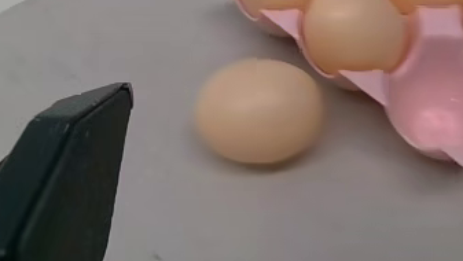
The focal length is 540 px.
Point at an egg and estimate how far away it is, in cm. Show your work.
Pixel: (258, 106)
Opposite edges: (195, 111), (323, 111)
Span in the image = 323 - 195 = 128 px
Actual span ~ 4.6 cm
Distance = focal length * actual span / span in the image = 540 * 4.6 / 128 = 19.4 cm
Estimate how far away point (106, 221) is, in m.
0.087
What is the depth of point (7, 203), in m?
0.064
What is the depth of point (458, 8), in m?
0.214
